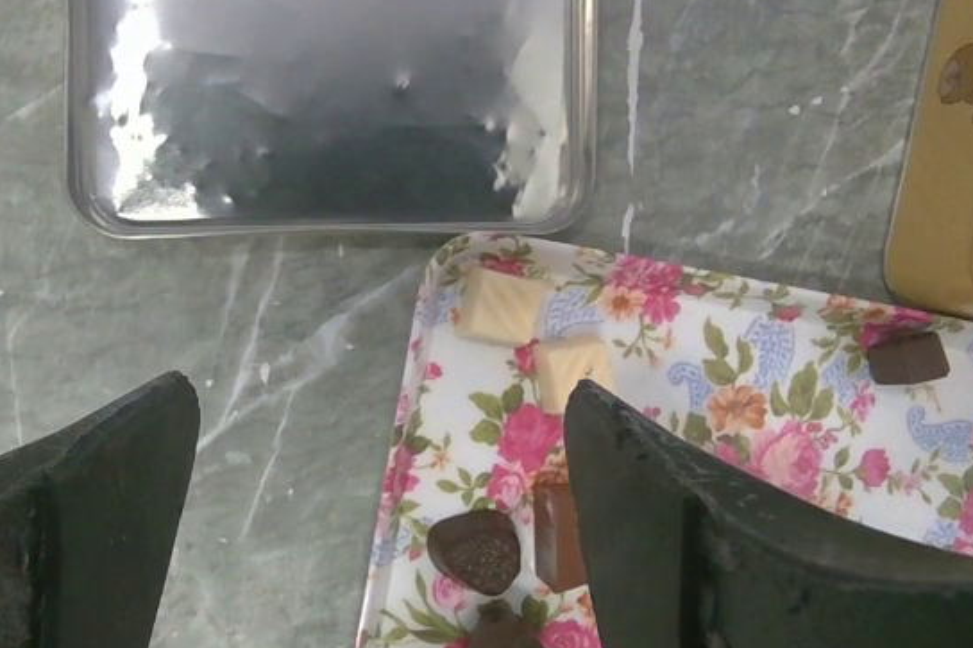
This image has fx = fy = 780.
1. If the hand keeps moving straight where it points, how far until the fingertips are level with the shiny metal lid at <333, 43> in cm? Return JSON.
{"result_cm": 16.6}
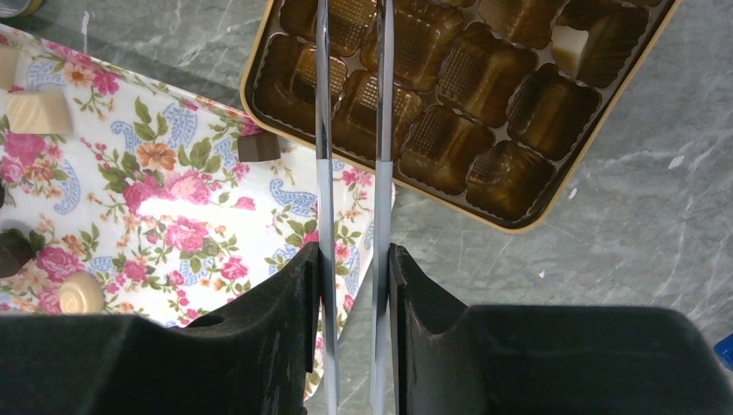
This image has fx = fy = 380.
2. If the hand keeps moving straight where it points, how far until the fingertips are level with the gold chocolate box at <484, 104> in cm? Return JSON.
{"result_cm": 10.7}
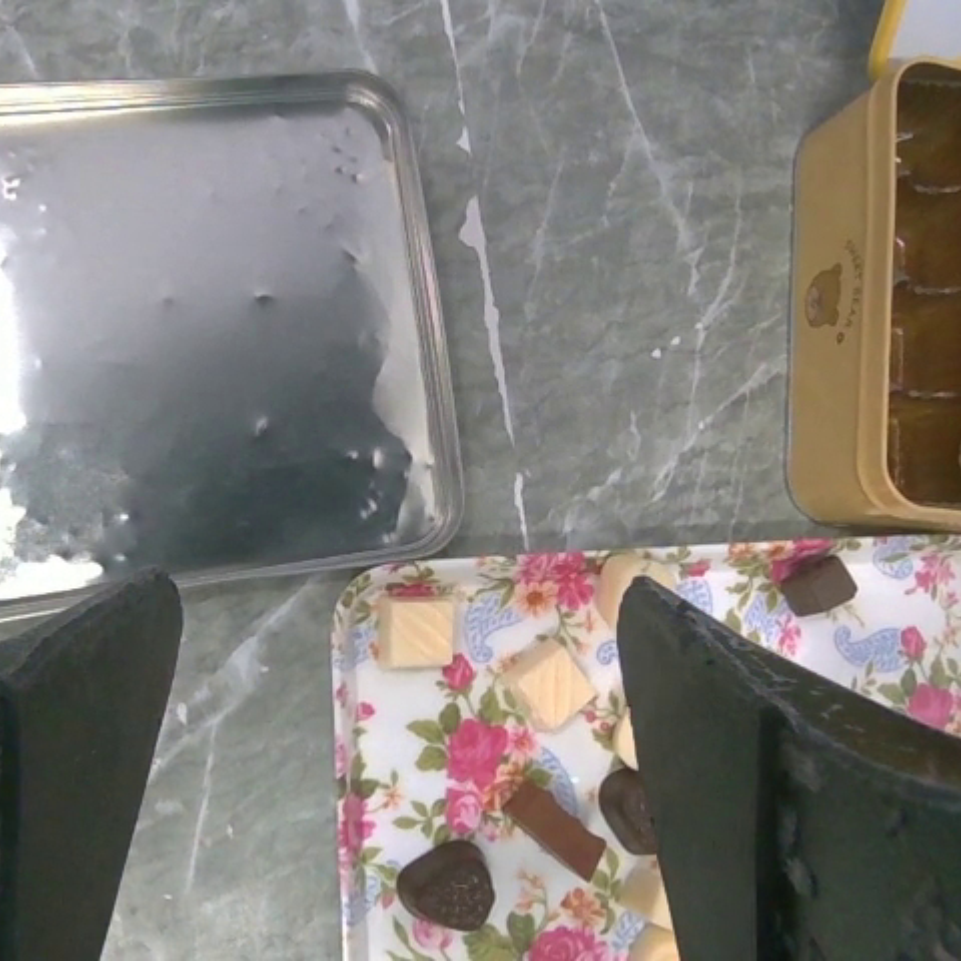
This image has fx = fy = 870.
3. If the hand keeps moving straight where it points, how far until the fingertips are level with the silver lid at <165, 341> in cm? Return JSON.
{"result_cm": 15.7}
